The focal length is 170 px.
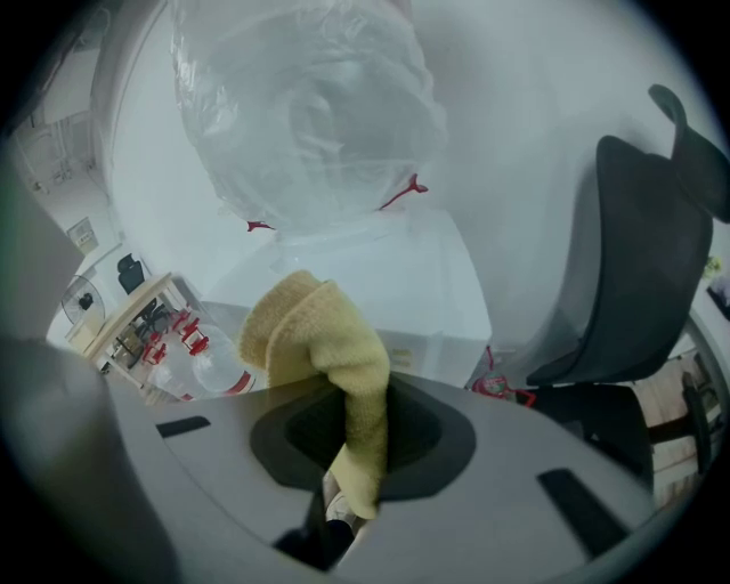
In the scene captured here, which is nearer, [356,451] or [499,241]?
[356,451]

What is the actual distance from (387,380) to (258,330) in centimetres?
7.6

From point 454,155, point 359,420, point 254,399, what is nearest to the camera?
point 254,399

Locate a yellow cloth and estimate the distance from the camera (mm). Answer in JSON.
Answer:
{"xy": [326, 341], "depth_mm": 84}

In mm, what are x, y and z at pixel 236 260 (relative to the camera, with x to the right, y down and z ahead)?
(-490, -108, 557)

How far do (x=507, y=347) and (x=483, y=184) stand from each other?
46.4cm

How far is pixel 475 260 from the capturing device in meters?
0.322

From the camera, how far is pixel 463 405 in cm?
6.0

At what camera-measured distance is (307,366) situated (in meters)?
0.089

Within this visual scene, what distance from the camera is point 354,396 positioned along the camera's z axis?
8.2 cm

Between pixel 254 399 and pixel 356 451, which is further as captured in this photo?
pixel 356 451

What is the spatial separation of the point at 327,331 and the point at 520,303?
474mm

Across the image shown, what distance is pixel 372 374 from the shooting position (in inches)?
3.35

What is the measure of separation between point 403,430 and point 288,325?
0.267 feet

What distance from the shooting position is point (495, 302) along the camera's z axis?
36.3 centimetres

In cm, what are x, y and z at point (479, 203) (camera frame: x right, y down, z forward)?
(19.8, -15.2, 25.8)

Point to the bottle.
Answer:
(307,115)

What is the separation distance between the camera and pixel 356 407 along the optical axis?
0.083 metres

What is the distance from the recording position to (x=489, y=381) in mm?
305
